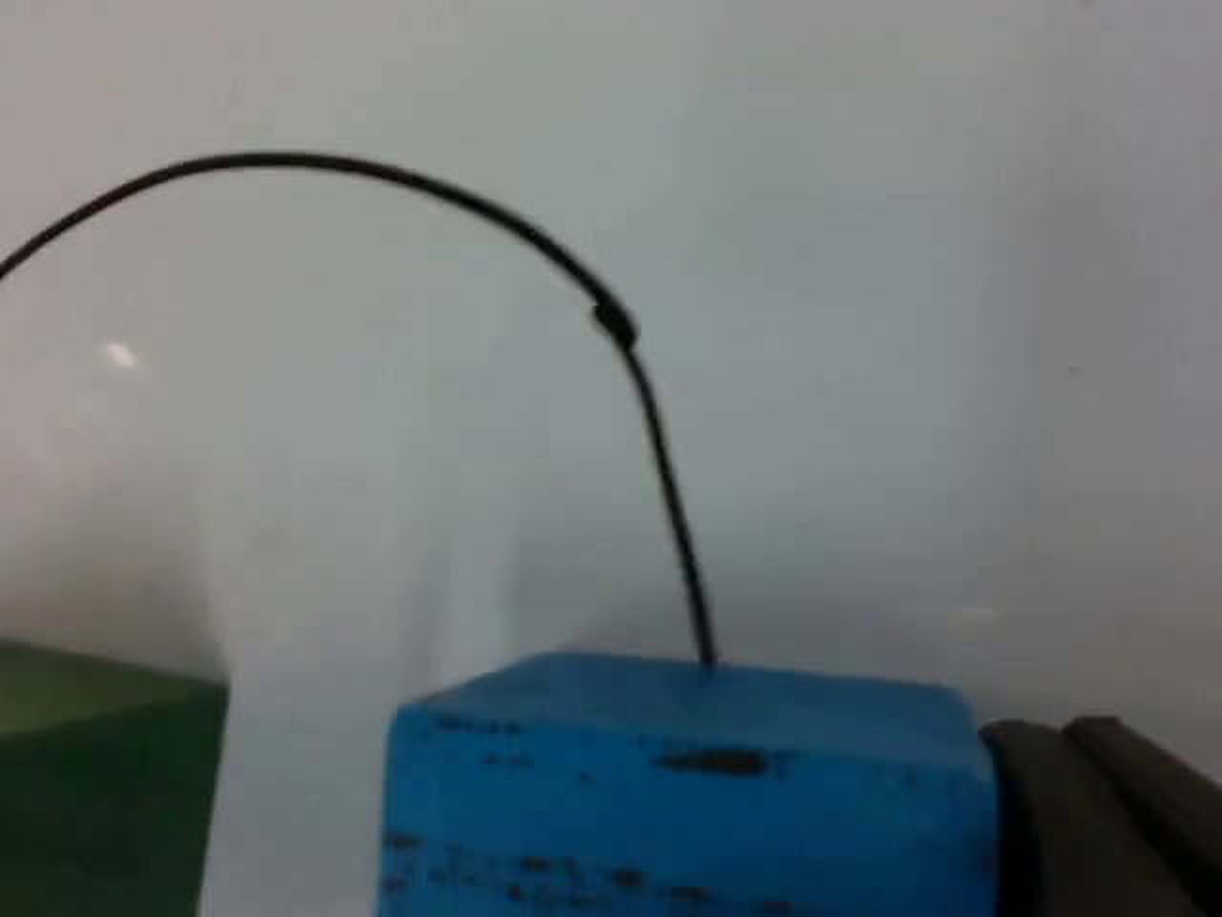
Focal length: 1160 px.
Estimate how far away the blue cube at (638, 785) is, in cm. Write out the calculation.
True size ≈ 5.6 cm
Edges: (384, 785), (995, 785)
Apparent size = 995 - 384 = 611 px
Depth = focal length × true size / apparent size = 1160 × 5.6 / 611 = 10.6 cm
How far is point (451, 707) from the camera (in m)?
0.112
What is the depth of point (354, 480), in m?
0.171
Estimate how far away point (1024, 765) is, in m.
0.106
